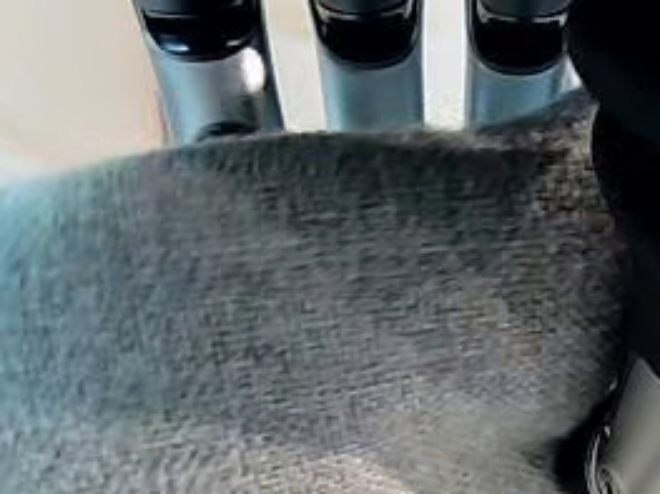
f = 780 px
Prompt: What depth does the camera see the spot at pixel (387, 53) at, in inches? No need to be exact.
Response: About 6 in from the camera.

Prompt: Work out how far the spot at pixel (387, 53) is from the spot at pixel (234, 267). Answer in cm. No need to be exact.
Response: Best guess: 8 cm.

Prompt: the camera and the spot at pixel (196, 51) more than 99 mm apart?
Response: yes

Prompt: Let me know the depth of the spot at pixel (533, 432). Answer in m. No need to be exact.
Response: The camera is 0.08 m from the spot at pixel (533, 432).

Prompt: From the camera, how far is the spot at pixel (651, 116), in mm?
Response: 60 mm.

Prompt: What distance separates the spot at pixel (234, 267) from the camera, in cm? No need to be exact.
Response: Its depth is about 8 cm.

